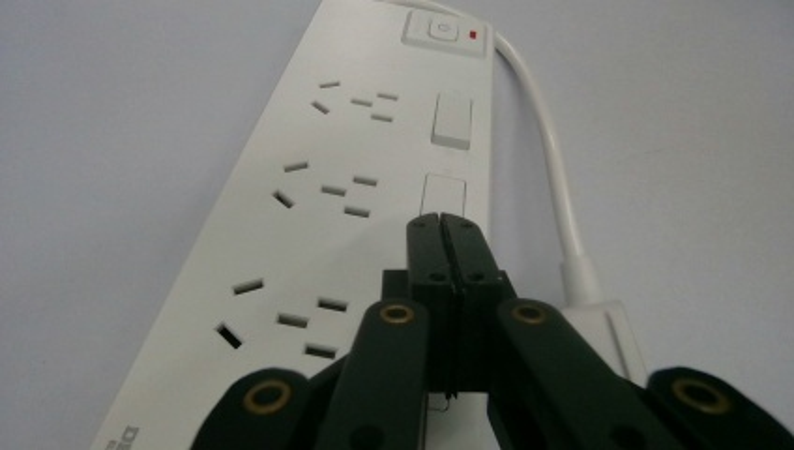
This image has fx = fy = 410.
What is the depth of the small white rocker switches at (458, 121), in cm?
16.4
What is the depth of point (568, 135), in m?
0.195
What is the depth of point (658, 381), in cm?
5.7
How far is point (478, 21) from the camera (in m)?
0.196
